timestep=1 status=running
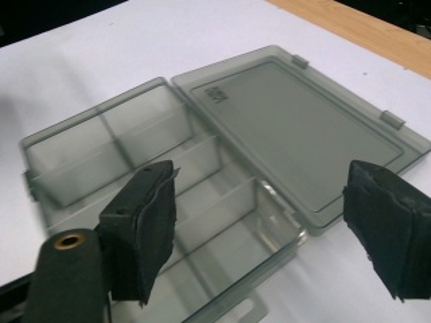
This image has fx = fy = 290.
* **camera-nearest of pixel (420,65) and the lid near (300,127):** the lid near (300,127)
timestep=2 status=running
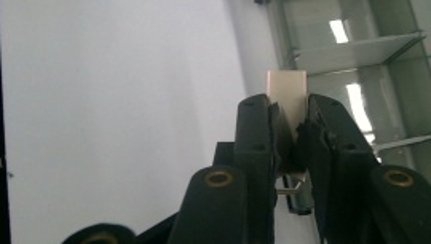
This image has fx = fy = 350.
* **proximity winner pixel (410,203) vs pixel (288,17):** pixel (410,203)
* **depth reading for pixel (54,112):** 7.6 in
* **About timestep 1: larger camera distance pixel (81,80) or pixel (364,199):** pixel (81,80)
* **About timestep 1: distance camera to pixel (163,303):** 7.5 in
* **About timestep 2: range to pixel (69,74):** 7.8 in
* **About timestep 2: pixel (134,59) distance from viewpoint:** 7.8 in
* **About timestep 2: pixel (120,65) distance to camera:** 7.8 in
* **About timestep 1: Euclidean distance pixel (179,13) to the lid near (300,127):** 11.2 in
